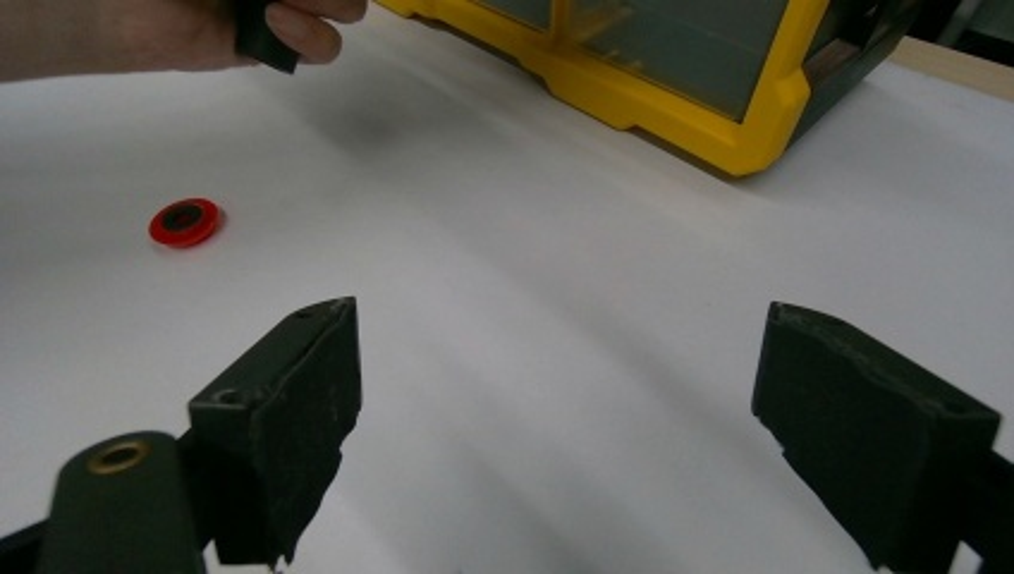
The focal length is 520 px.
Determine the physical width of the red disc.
2.9 cm
